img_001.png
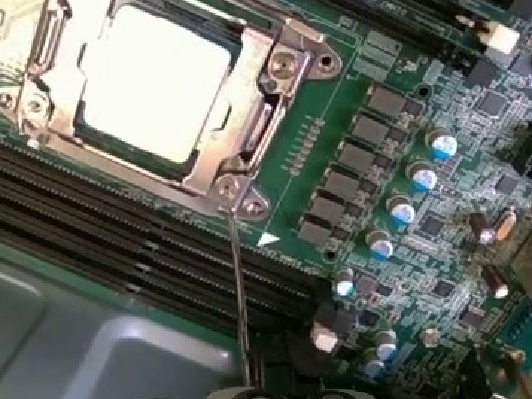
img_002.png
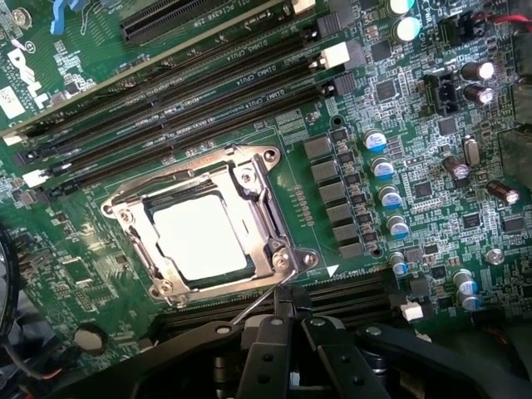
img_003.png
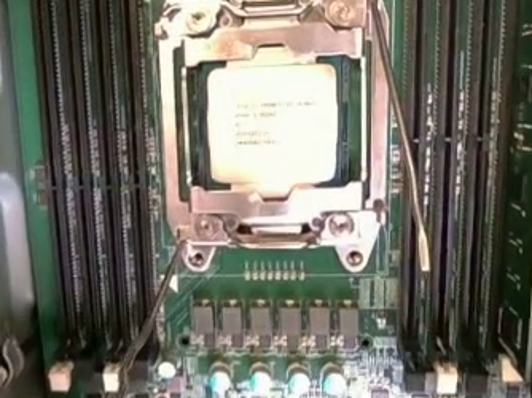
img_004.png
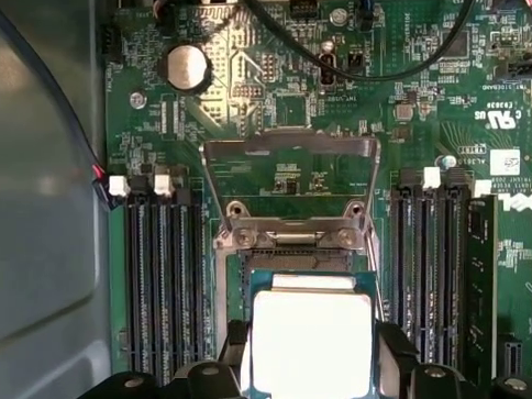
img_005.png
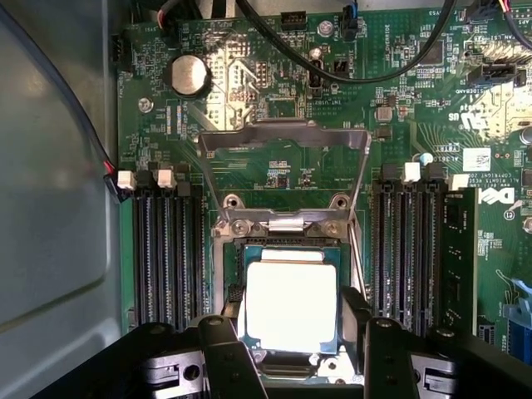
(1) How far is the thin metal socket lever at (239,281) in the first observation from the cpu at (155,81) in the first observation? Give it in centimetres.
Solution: 7.9
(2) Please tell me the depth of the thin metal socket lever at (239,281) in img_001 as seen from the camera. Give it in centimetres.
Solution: 21.6
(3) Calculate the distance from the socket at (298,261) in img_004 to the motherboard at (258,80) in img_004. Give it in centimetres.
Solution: 8.6
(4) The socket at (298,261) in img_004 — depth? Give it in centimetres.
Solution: 19.8
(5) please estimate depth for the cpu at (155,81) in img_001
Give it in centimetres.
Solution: 18.6
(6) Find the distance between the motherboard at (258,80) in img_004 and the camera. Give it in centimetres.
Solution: 20.3
